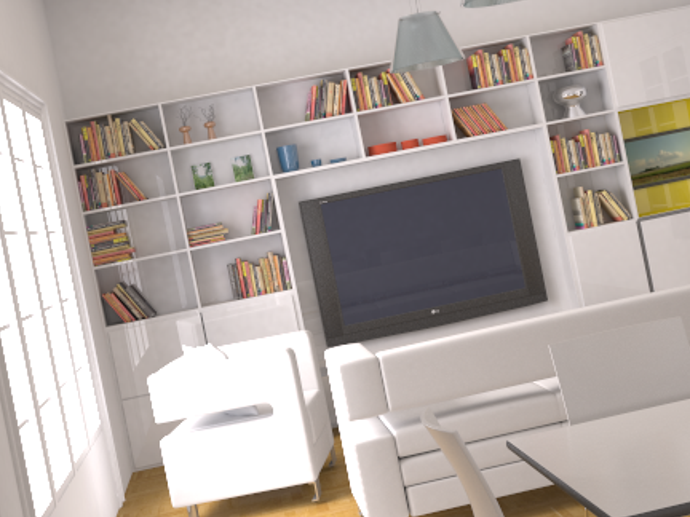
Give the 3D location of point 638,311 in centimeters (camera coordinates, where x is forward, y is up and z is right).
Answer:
(633, -24, 132)

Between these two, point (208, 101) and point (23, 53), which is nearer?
point (23, 53)

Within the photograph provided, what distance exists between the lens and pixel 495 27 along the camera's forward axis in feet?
34.4

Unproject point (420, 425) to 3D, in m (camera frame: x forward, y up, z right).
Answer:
(6.27, -0.73, 0.34)

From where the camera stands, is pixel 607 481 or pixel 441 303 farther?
pixel 441 303

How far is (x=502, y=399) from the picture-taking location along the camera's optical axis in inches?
252

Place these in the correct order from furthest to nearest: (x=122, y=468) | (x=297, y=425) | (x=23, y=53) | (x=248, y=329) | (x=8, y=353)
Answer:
(x=248, y=329)
(x=122, y=468)
(x=23, y=53)
(x=297, y=425)
(x=8, y=353)

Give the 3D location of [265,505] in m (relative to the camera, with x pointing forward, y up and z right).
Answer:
(7.85, -1.35, -0.43)

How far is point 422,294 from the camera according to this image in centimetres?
1031

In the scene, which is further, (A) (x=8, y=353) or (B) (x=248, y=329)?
(B) (x=248, y=329)

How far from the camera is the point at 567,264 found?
10278 millimetres

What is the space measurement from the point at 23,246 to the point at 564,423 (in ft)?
8.96

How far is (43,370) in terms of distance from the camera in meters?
6.98

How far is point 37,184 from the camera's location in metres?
7.79

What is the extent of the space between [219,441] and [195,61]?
3.66 metres

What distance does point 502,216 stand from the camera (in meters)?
10.4

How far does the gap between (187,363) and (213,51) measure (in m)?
3.16

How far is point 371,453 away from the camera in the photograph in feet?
20.5

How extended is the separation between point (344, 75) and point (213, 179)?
1203mm

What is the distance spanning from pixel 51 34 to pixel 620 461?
7407 mm

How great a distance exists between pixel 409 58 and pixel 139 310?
9.67ft

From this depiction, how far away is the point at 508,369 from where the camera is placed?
6.28 metres

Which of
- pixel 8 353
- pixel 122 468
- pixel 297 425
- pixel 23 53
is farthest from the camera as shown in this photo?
pixel 122 468
